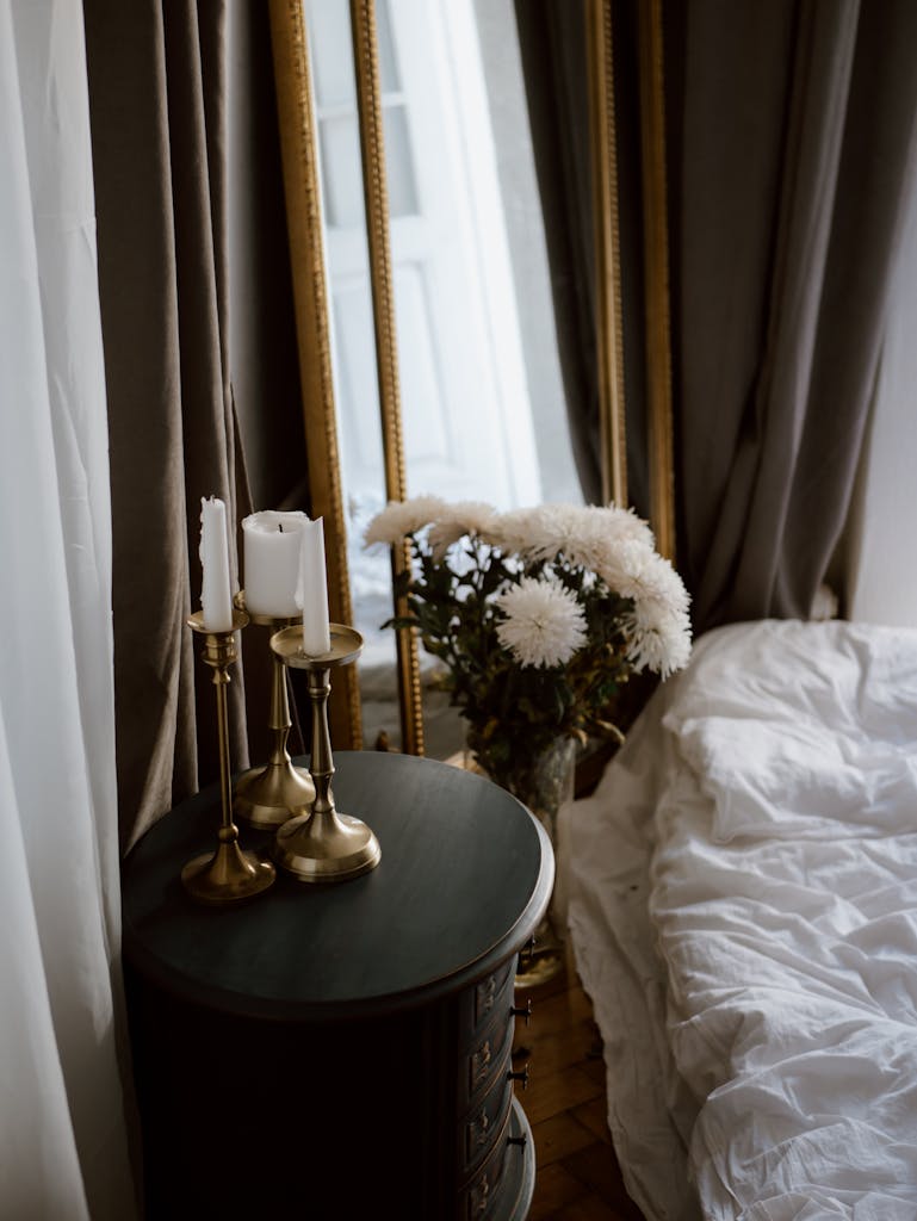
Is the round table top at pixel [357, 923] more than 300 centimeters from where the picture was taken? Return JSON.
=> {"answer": false}
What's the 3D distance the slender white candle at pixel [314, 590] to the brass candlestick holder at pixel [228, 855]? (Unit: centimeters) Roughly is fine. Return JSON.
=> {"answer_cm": 26}
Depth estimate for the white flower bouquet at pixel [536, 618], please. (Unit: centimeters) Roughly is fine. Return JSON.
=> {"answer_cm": 183}
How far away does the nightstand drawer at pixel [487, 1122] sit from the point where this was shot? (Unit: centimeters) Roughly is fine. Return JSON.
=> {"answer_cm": 160}
